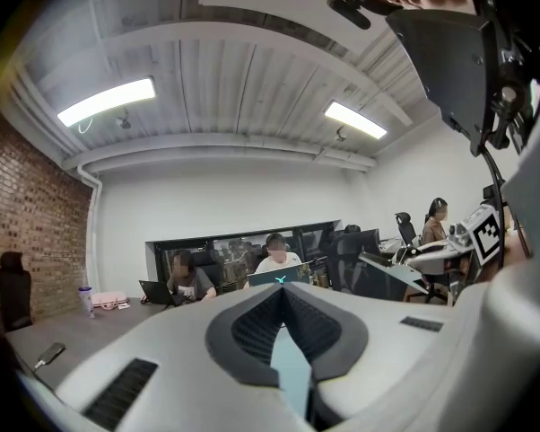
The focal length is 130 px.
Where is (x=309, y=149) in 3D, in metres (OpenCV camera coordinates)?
(0.552, -0.924, 1.729)

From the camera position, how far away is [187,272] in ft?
3.644

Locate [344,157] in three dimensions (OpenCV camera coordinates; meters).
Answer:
(1.183, -0.939, 1.916)

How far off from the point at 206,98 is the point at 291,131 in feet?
4.258

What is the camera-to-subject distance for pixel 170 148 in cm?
133.3

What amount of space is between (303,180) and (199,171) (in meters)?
1.767

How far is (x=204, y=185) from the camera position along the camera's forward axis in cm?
186.6

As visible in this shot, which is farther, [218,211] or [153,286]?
[218,211]

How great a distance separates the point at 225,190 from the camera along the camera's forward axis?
1.950 meters

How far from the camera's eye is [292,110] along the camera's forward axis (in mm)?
1546

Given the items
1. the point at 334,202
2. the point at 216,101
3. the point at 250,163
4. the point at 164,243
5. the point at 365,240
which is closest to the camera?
the point at 365,240

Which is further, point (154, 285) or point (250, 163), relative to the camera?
point (250, 163)

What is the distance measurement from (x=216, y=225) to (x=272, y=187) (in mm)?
1061

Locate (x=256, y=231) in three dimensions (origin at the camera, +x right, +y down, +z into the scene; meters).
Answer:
(-0.194, 0.228, 2.000)

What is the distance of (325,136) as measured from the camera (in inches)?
82.46

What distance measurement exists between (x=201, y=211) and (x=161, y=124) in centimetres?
130.6

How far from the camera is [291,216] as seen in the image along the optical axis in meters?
2.212

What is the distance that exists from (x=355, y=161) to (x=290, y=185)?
4.079 ft

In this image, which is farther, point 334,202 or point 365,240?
point 334,202

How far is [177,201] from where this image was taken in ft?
5.574

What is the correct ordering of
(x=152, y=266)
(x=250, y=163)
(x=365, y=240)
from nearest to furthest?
(x=365, y=240) → (x=152, y=266) → (x=250, y=163)

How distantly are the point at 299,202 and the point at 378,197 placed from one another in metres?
1.645

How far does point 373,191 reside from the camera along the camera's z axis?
2.329 m
